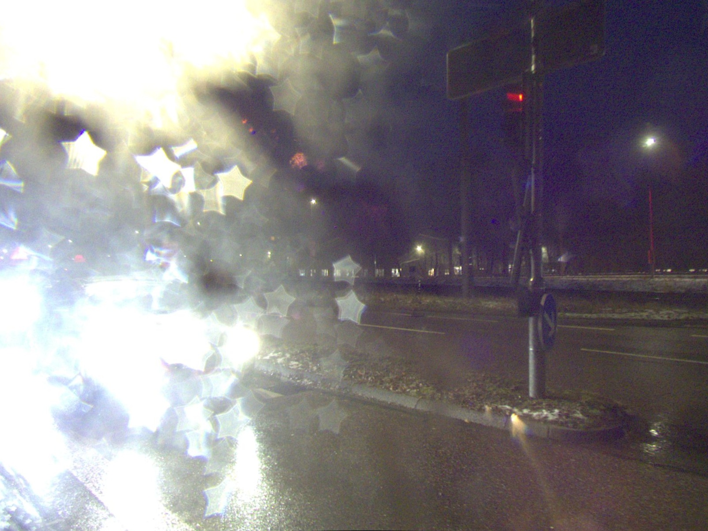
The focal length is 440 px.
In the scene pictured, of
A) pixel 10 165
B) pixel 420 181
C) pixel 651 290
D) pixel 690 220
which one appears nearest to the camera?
pixel 651 290

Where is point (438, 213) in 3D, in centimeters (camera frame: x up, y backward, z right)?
(619, -5397, 1048)

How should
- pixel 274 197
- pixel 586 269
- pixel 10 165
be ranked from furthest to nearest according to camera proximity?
1. pixel 274 197
2. pixel 586 269
3. pixel 10 165

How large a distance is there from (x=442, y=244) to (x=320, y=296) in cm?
3552

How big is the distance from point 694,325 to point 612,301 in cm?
255

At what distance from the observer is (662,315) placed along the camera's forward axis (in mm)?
11656

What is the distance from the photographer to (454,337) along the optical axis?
9828 millimetres

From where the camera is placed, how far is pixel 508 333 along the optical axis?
10335mm

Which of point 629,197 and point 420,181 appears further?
point 420,181

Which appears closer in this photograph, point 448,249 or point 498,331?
point 498,331

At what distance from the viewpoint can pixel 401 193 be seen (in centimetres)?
6557

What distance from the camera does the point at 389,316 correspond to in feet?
49.6

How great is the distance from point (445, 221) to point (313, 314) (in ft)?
164

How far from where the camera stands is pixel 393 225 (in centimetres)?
6696

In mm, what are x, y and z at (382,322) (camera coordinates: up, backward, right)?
(-1634, -12907, 854)

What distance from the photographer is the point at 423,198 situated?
63.2 metres

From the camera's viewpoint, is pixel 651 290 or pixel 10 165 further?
pixel 10 165

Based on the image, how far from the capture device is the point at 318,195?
220ft

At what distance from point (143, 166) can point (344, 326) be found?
22.0ft

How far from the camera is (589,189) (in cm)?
4874

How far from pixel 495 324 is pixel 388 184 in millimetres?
55394

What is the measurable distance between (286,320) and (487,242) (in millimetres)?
43307

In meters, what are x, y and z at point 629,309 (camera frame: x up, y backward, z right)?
(-1.24, -12.57, 8.00)
